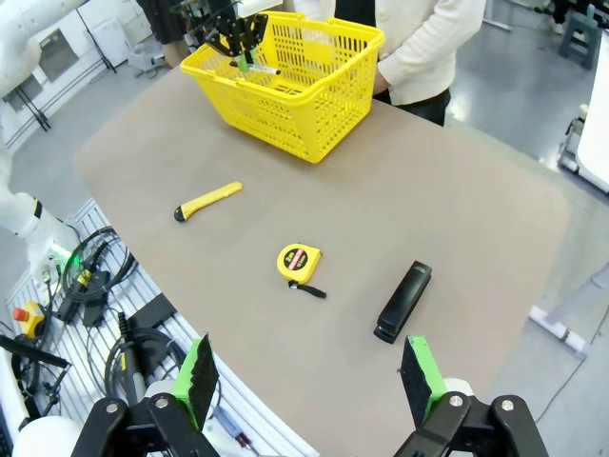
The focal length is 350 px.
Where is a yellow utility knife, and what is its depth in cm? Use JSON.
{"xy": [191, 207], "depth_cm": 64.2}
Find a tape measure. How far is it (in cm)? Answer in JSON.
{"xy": [297, 261], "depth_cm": 52.9}
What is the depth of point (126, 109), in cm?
95.3
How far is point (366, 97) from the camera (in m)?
0.634
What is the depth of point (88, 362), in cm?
68.3
